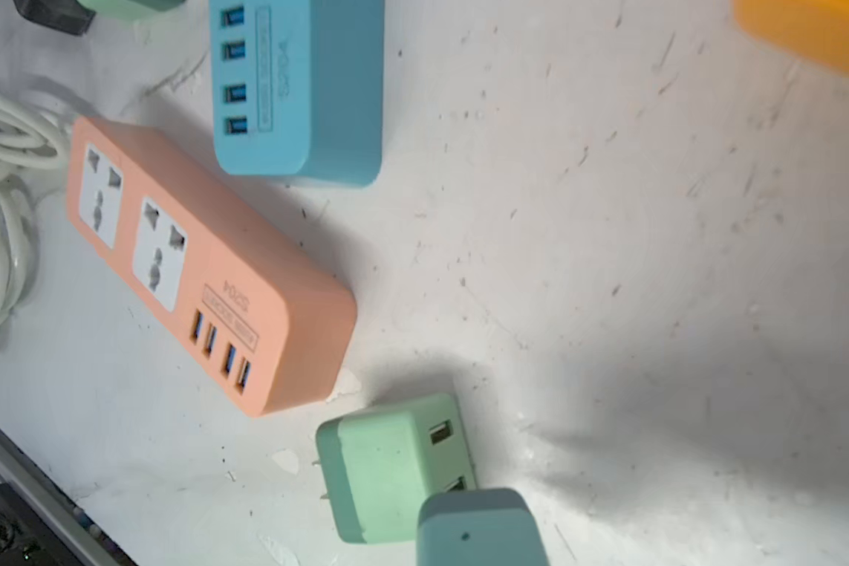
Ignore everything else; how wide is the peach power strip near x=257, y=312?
5.7 centimeters
